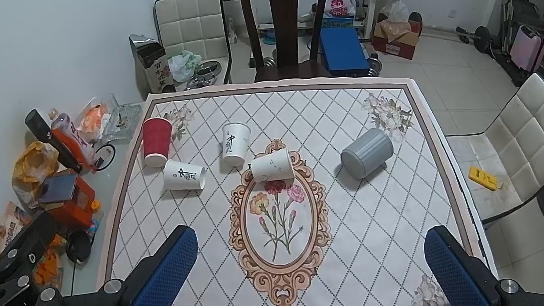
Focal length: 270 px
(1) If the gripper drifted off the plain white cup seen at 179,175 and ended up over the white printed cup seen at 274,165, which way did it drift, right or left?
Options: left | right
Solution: right
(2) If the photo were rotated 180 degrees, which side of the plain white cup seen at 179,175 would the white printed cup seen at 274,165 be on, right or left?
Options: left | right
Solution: left
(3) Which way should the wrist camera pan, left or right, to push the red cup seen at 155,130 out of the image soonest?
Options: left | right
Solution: right
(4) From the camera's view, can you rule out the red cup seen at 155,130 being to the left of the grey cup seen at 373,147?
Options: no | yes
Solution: no
